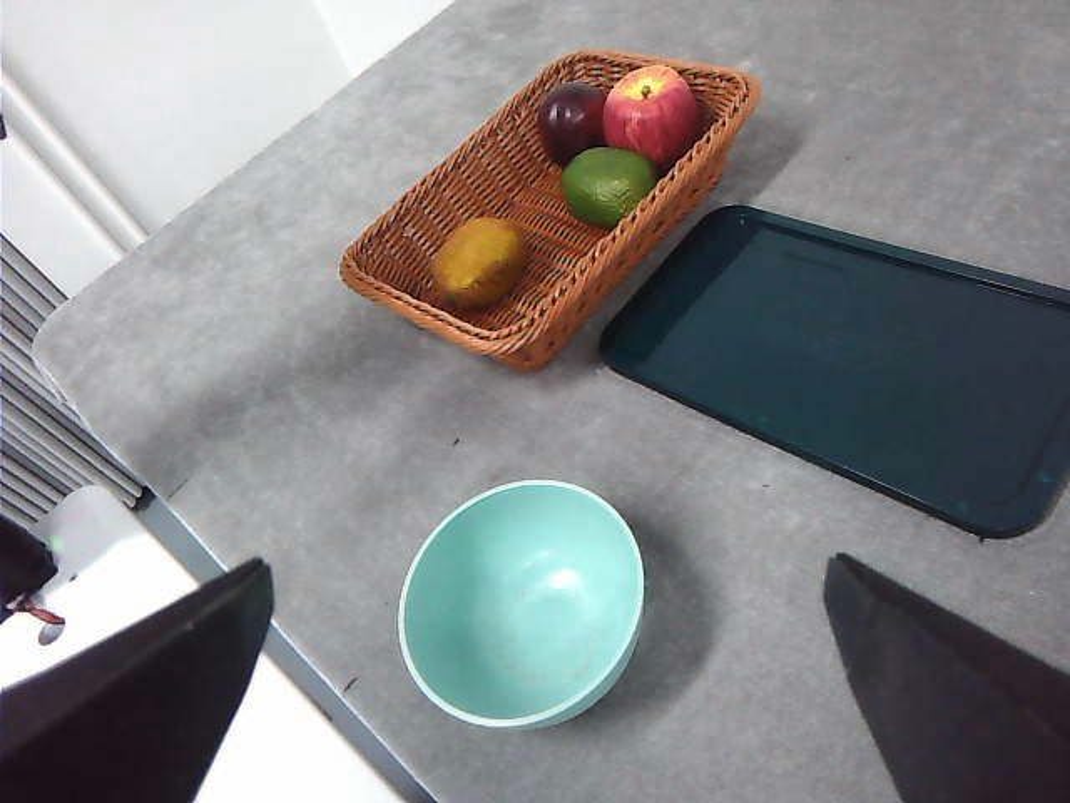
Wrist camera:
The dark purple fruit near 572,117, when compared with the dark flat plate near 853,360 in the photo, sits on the left.
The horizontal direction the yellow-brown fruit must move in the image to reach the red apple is right.
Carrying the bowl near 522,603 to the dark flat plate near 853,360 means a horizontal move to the right in the frame.
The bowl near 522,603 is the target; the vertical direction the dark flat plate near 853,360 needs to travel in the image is down.
